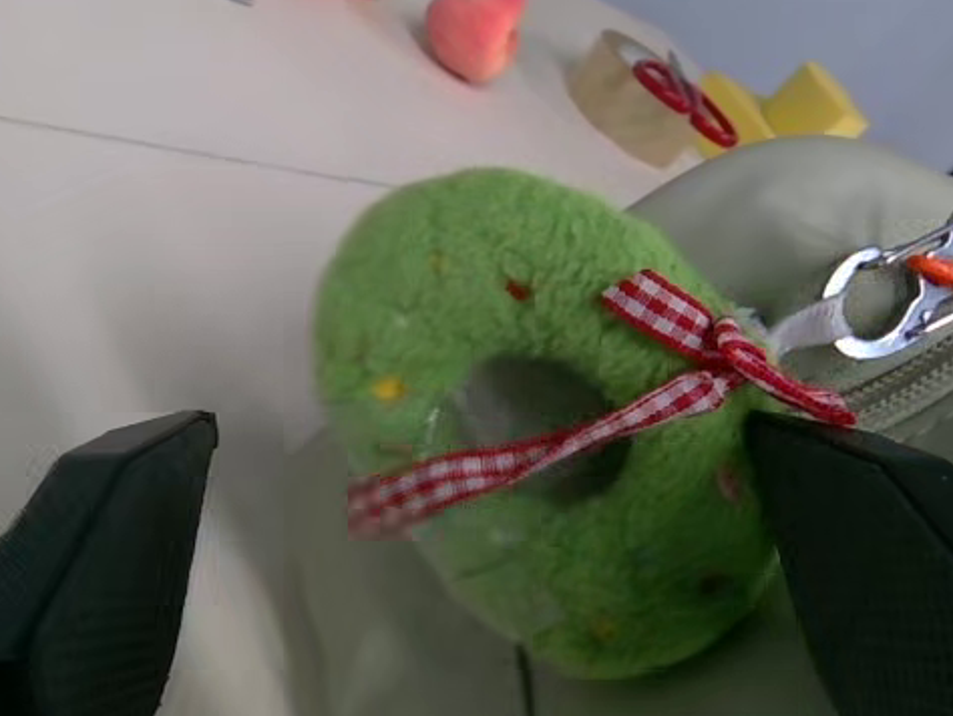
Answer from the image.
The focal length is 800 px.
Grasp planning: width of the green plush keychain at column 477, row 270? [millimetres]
72 mm

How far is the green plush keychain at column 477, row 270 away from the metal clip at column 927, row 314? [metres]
0.07 m

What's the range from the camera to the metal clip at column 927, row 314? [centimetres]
11 cm

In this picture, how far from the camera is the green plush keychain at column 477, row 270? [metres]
0.10 m

